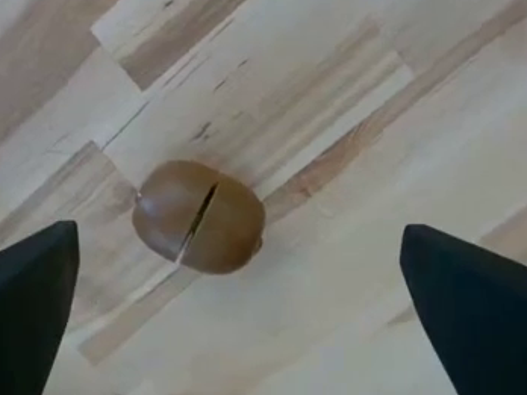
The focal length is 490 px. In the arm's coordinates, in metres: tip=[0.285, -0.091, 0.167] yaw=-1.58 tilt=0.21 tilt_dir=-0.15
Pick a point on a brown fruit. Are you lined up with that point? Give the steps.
Brown fruit: at (197, 214)
Going straight down, the gripper lands at: (204, 155)
Gap right in the image ≈ -0.005 m
Gap up in the image ≈ -0.023 m
Image right, in the arm's axes = (cos(yaw), sin(yaw)) = (cos(-1.58), sin(-1.58)) = (-0.009, -1.000)
Image up, in the arm's axes = (-sin(yaw), cos(yaw)) = (1.000, -0.009)
Move = gap right × image right + gap up × image up = -0.005 × (-0.009, -1.000) + (-0.023) × (1.000, -0.009) = (-0.023, 0.005) m
Goal = tip + move = (0.285, -0.091) + (-0.023, 0.005) = (0.262, -0.086) m
Length of the move = √((-0.023)² + 0.005²) = 0.024 m
Lined up (within 0.02 m)? 0.024 ≥ 0.02, so no
